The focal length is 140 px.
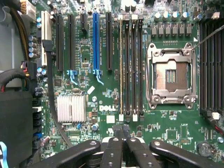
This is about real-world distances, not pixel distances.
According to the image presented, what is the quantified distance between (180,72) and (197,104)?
0.056m

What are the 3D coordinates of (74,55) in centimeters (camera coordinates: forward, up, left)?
(22.5, 4.9, 6.1)

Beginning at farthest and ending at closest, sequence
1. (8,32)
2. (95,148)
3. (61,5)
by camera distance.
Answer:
(61,5) → (8,32) → (95,148)

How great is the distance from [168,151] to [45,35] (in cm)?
22.4

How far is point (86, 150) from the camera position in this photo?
0.091 meters

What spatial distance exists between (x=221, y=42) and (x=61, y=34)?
252mm

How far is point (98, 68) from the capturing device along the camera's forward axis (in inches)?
8.54

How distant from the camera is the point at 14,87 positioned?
8.10 inches

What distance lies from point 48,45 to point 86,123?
5.44 inches

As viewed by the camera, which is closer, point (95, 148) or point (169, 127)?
point (95, 148)

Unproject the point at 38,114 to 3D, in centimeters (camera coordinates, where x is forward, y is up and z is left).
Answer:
(22.7, -4.8, 12.2)

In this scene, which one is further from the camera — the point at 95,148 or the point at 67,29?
the point at 67,29

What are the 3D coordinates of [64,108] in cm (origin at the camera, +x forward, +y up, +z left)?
(22.2, -3.7, 7.6)

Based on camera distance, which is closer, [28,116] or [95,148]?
[95,148]

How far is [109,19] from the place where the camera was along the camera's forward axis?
215 mm

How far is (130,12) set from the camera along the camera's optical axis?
0.220 m

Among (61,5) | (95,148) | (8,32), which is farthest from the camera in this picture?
(61,5)

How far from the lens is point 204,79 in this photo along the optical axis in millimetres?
210

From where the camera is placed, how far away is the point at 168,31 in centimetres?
20.9

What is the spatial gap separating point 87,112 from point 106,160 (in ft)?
0.504

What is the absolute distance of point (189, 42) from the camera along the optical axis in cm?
21.3

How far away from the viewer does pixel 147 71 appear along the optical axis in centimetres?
21.2

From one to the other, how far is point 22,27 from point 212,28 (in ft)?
0.962
